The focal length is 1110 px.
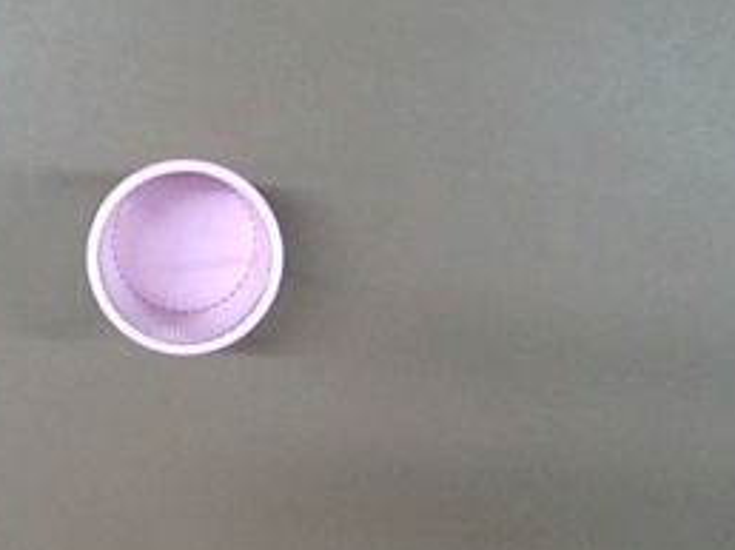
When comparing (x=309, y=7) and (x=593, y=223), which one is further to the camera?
(x=593, y=223)

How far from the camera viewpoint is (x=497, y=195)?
625 millimetres

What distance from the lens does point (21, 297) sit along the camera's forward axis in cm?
58.6

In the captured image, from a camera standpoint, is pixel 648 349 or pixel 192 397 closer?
pixel 192 397

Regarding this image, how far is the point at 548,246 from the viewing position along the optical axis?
0.634 meters

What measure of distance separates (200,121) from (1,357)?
0.170 meters

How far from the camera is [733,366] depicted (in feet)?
2.165

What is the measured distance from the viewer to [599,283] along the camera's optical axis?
2.103 ft

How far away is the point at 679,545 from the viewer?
0.665 m

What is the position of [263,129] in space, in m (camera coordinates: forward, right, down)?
(0.599, -0.057, -0.078)

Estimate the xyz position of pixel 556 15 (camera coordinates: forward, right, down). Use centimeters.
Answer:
(62.0, 9.9, -13.8)

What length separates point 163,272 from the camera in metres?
0.593

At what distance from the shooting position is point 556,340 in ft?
2.100

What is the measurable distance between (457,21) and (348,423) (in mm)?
226

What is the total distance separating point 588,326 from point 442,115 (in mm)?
144

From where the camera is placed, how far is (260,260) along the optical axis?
0.558 m

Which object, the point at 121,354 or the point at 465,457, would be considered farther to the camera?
the point at 465,457

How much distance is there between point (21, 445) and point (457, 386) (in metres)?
0.247

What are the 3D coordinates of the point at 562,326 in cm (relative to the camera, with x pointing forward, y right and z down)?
(64.0, 10.6, 2.9)

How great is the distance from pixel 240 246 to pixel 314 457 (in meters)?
0.127

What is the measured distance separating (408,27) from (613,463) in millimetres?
271
